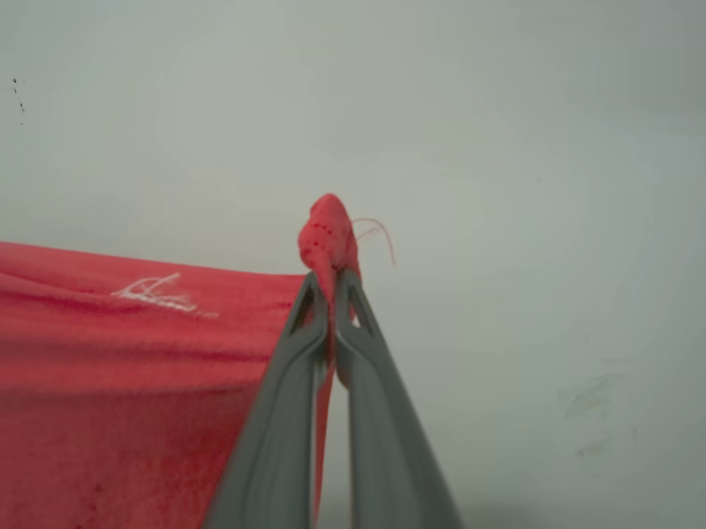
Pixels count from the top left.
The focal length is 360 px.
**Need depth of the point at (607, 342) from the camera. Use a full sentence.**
The point at (607, 342) lies at roughly 44.1 centimetres from the camera.

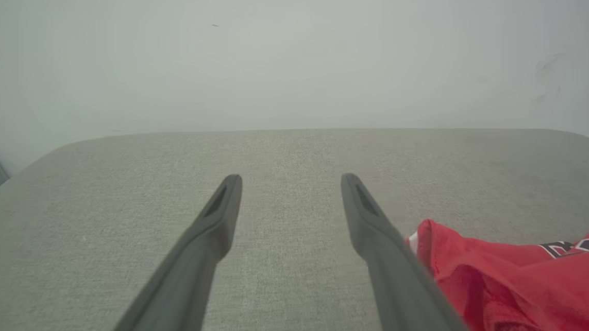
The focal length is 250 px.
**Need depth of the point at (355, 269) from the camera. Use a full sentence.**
The point at (355, 269) lies at roughly 21.3 centimetres from the camera.

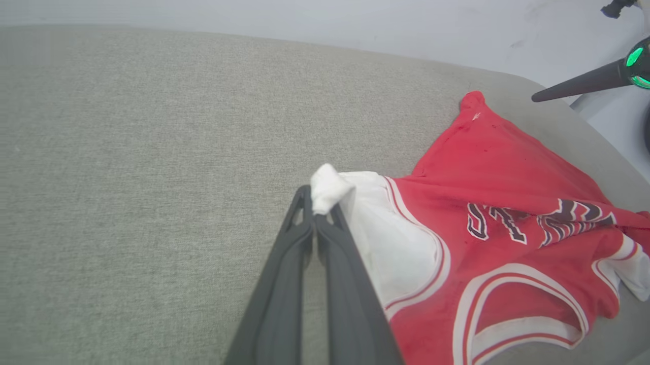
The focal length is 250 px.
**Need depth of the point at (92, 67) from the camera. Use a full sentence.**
The point at (92, 67) lies at roughly 26.3 centimetres from the camera.

